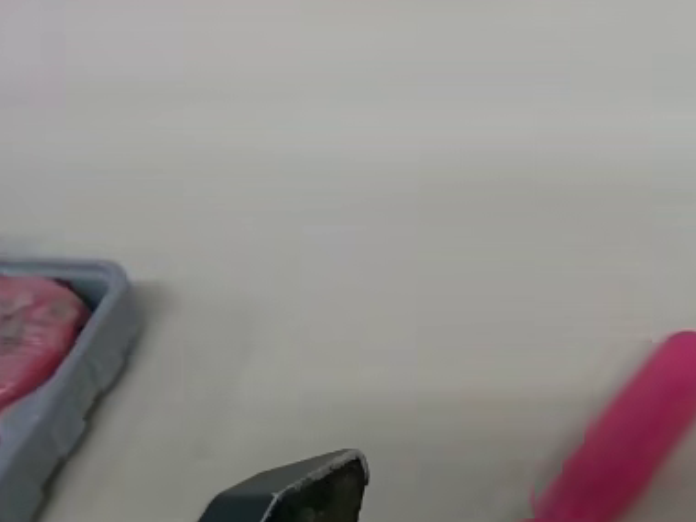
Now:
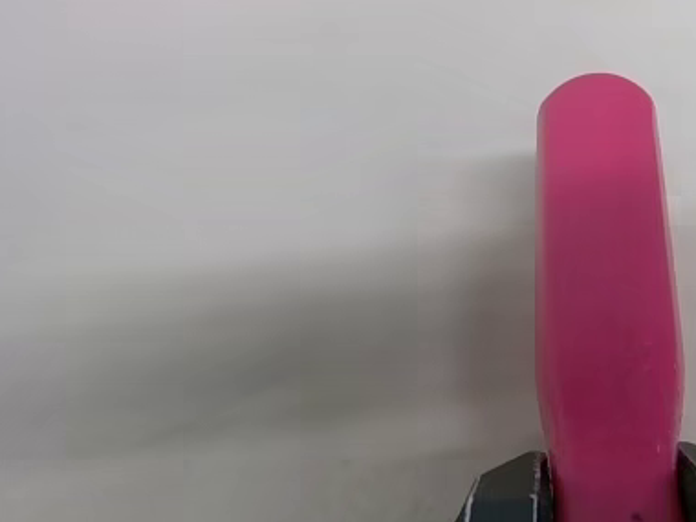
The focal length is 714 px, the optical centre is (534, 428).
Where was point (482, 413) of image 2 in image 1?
[545, 447]
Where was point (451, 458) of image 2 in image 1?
[523, 469]
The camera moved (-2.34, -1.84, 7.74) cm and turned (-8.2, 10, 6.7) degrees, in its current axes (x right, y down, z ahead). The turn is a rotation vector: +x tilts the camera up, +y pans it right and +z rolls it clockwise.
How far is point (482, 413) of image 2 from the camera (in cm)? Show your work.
Match in image 1: (545, 447)
Lens distortion: small
Without the rotation = (545, 447) rotated by (8.2, -10, -6.7) degrees = (415, 350)
Parallax in x = 415 - 482 = -67 px
Pixels from centre = 415 - 534 = -119 px
Depth = (focal length · move right - pixels from centre · move ahead) / parallax = (714 · (-2.34) - (-119) · 7.74) / (-67) = (-1670.76 - (-921.06)) / (-67) = -749.7 / (-67) = 11.2 cm
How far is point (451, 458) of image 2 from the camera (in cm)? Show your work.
Match in image 1: (523, 469)
Lens distortion: small
Without the rotation = (523, 469) rotated by (8.2, -10, -6.7) degrees = (396, 375)
Parallax in y = 375 - 458 = -83 px
Pixels from centre = 375 - 428 = -53 px
Depth = (focal length · move down - pixels from centre · move ahead) / parallax = (714 · (-1.84) - (-53) · 7.74) / (-83) = (-1313.76 - (-410.22)) / (-83) = -903.54 / (-83) = 10.9 cm
